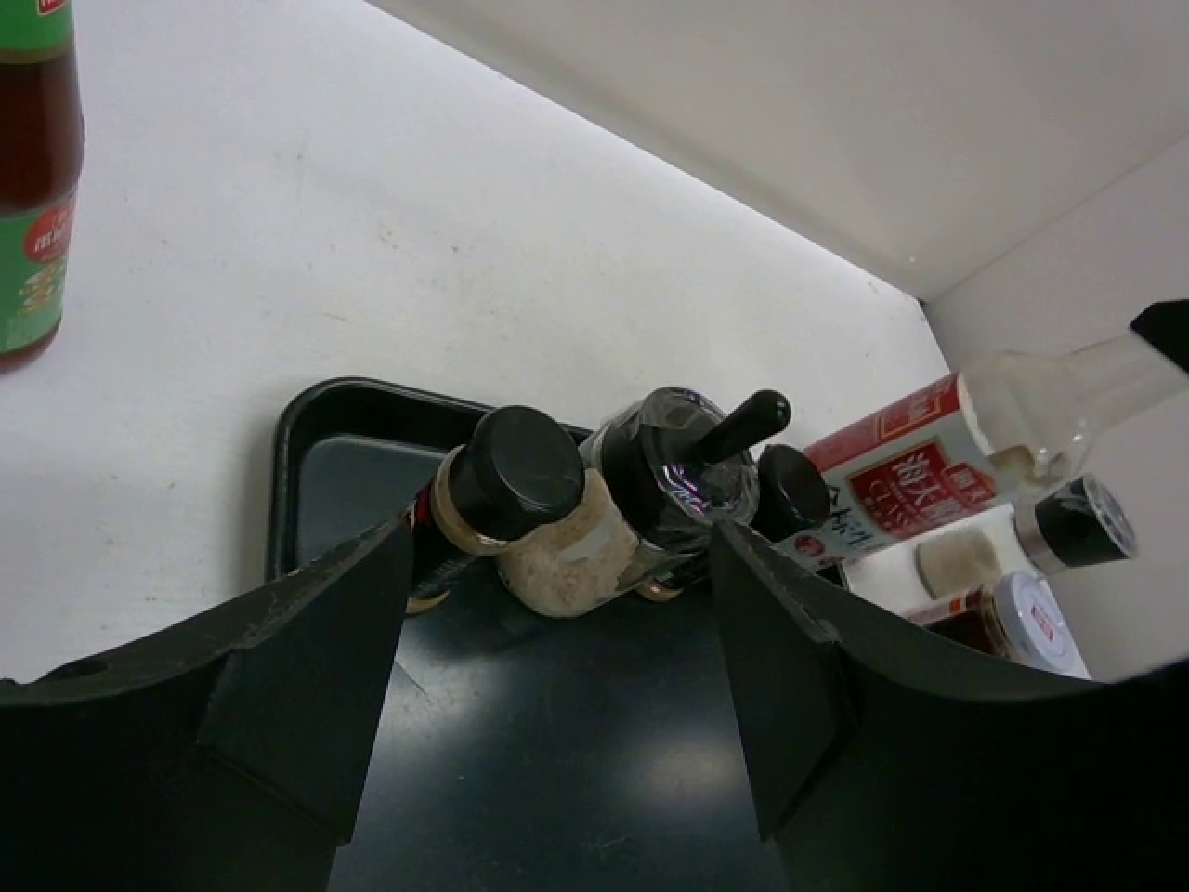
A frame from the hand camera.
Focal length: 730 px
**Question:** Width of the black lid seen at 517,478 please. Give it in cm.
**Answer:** My estimate is 4.4 centimetres.

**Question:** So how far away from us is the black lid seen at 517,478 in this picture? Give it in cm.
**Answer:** It's 22.2 centimetres away.

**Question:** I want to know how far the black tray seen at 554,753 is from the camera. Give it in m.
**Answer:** 0.303 metres.

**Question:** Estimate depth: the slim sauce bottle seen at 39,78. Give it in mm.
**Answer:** About 172 millimetres from the camera.

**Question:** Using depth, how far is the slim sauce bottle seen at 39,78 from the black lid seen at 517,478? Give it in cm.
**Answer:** Somewhere around 15.5 centimetres.

